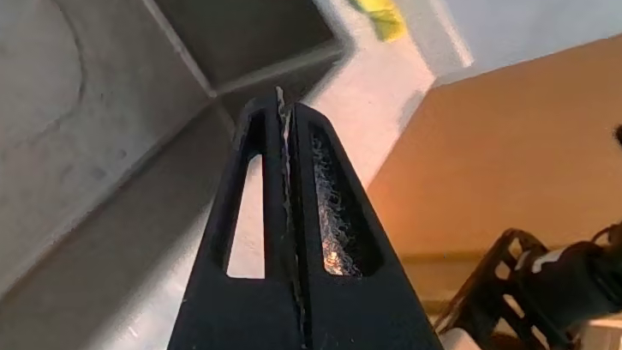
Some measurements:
Looking at this photo, is pixel x=30, y=11 farther from the camera than pixel x=158, y=292? True or false?
true

Does the camera see pixel x=208, y=43 from a shorter distance than pixel x=188, y=249? True or false?
false

Along the viewing direction, how far away is pixel x=207, y=14?
approximately 63.9 centimeters

How far would I have to move to get from pixel x=579, y=10 to pixel x=208, y=43 in a straight line?
approximately 40.0 centimeters

Quick one: depth of pixel x=245, y=77?
approximately 67.1 centimeters

